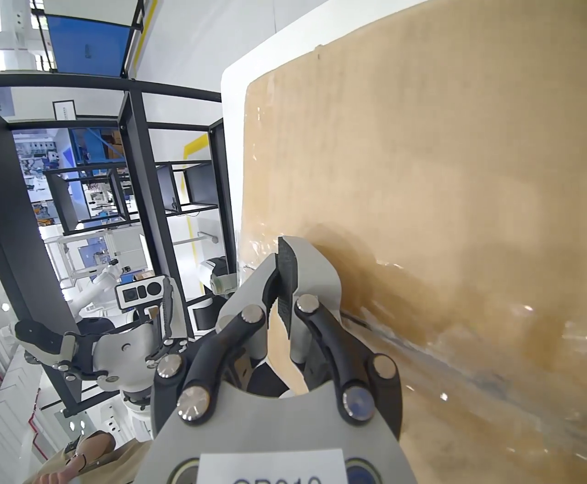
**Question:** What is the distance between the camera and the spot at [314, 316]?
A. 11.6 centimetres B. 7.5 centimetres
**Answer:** B.

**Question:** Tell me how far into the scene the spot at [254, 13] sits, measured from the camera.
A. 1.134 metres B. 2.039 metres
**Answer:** A.

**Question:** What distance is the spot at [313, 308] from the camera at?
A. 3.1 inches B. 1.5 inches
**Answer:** A.

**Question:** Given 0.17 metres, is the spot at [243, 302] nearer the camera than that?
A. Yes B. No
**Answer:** A.

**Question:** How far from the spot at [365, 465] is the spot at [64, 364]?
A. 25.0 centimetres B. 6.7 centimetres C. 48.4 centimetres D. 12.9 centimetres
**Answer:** A.

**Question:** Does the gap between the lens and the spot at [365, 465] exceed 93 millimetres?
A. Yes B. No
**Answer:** B.

